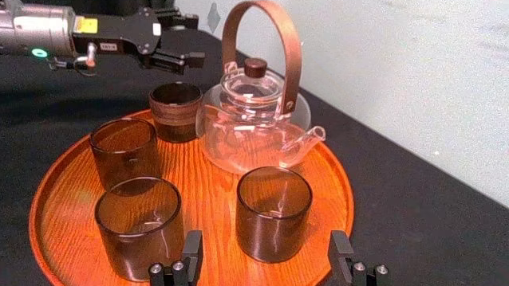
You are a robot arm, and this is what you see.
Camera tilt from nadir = 55°
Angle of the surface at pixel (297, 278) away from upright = 89°
